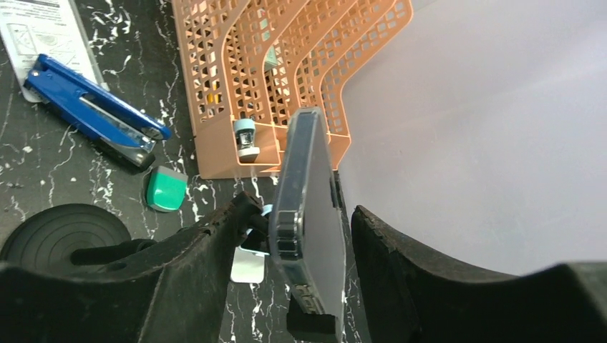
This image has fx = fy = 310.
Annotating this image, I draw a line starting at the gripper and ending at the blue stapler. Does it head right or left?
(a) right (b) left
(b) left
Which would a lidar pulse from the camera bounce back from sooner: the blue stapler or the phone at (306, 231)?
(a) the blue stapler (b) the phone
(b) the phone
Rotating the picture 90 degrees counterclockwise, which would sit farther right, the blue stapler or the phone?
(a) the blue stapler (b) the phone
(b) the phone
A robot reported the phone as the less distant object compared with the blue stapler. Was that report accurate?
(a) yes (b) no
(a) yes
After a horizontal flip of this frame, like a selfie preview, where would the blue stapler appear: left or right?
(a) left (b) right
(b) right
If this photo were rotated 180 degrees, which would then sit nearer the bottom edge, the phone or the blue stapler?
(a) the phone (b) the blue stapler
(b) the blue stapler
